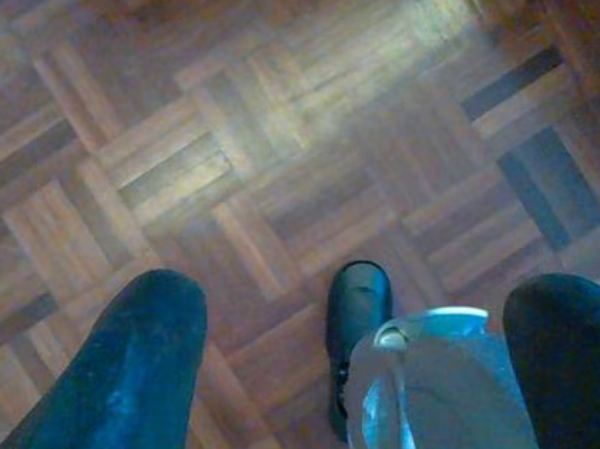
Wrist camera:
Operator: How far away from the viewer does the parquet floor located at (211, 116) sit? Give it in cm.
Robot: Approximately 66.5 cm.
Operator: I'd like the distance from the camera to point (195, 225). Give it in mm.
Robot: Approximately 660 mm.
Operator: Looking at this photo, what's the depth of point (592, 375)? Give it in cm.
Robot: Approximately 7.3 cm.
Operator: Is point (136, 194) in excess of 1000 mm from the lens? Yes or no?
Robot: No.
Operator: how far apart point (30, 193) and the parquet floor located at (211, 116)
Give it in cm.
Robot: Approximately 22.6 cm.
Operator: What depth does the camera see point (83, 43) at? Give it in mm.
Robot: Approximately 673 mm.
